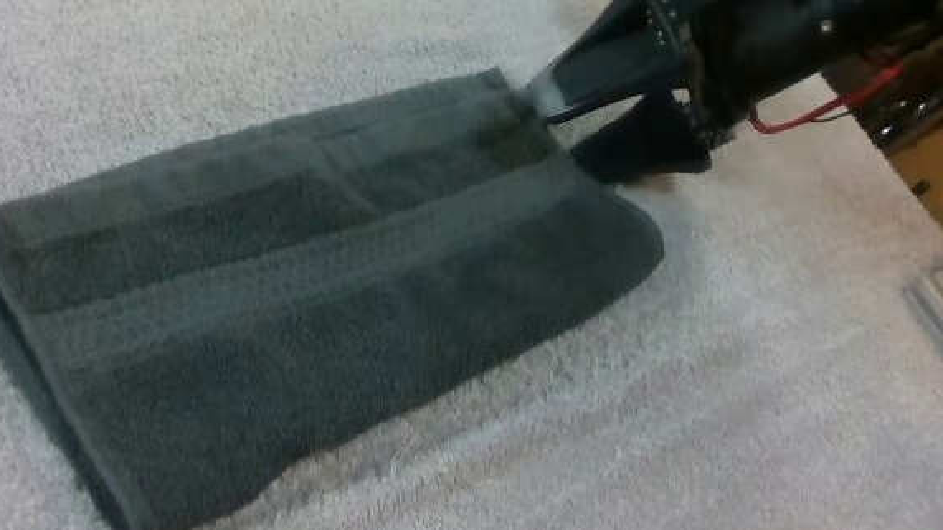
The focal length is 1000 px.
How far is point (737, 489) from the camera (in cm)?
43.3
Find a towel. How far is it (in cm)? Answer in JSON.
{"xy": [213, 307], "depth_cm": 31.3}
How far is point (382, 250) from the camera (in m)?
0.363
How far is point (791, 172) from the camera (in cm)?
56.5
